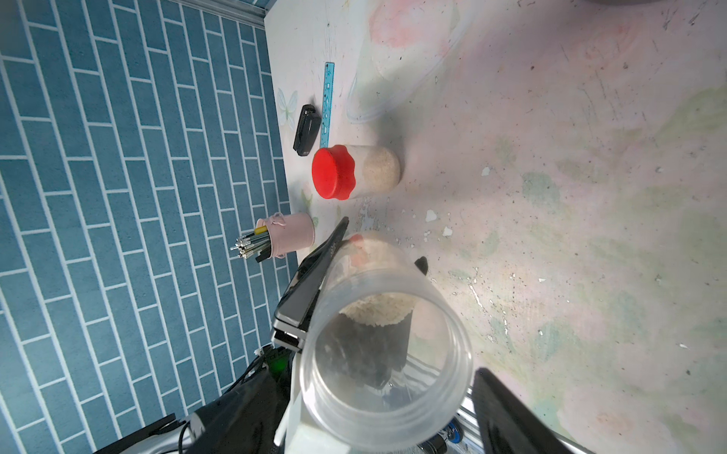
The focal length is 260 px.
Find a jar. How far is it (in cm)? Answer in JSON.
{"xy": [354, 171], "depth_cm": 35.1}
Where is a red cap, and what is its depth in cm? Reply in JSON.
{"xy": [334, 180], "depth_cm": 34.4}
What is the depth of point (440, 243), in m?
0.389
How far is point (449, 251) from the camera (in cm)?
38.2
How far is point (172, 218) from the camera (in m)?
0.616
